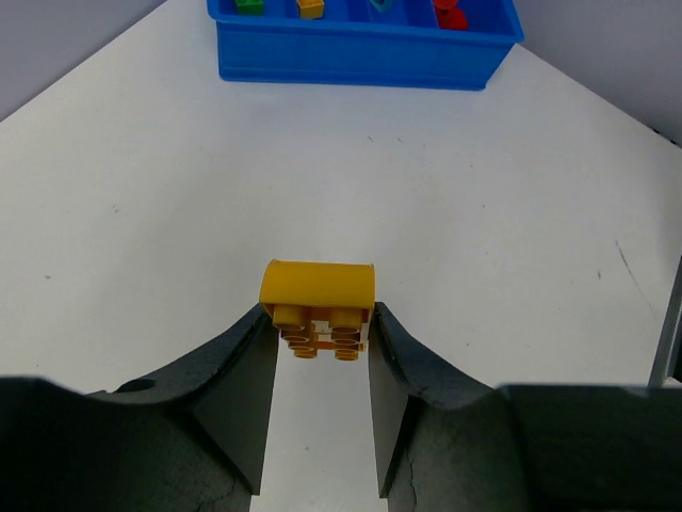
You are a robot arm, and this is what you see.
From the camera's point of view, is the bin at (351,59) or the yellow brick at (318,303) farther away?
bin
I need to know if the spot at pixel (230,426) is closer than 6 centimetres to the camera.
No
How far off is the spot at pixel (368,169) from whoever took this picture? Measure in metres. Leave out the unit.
0.466
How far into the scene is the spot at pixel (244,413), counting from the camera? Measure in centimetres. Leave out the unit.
9.7
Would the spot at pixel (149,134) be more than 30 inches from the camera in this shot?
No
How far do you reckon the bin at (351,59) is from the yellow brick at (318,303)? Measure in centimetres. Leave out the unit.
42.3
